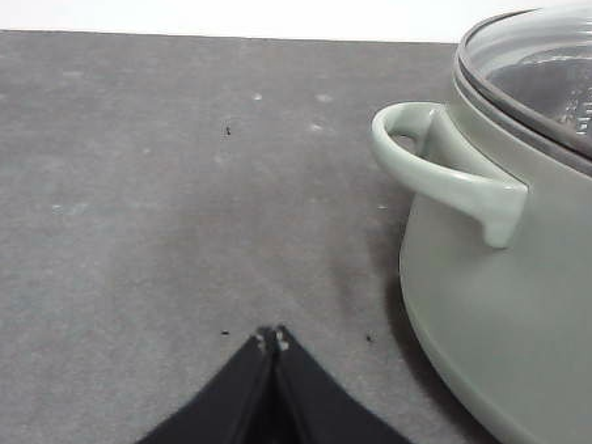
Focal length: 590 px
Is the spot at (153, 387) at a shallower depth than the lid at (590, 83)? Yep
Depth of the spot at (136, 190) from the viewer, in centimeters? 41.6 centimeters
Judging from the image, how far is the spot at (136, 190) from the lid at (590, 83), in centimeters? 28.7 centimeters
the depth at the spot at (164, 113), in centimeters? 53.3 centimeters
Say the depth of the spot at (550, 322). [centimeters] 20.2 centimeters
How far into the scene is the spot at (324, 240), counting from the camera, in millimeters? 381 millimeters
